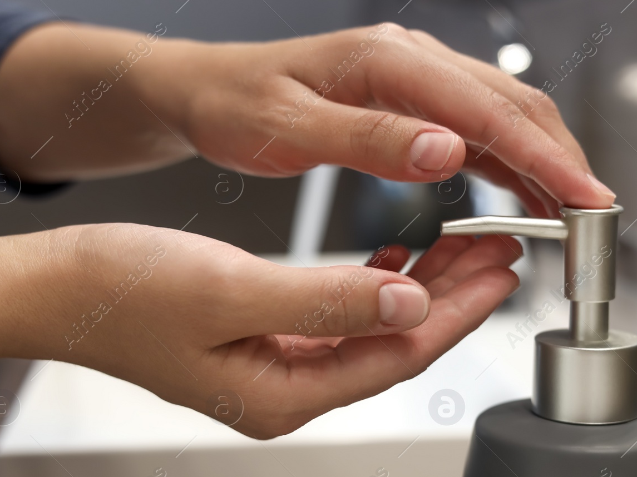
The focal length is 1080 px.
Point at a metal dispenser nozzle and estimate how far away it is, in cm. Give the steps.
Position in the image: (589, 343)
Edges: (549, 219), (607, 423)
Size in the image = sqrt((607 - 549)^2 + (423 - 219)^2) = 212 px
Actual size ≈ 7.3 cm
Distance from the camera = focal length * actual size / size in the image = 1080 * 7.3 / 212 = 37.2 cm
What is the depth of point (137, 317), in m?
0.364
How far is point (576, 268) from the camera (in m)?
0.371
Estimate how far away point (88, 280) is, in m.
0.366
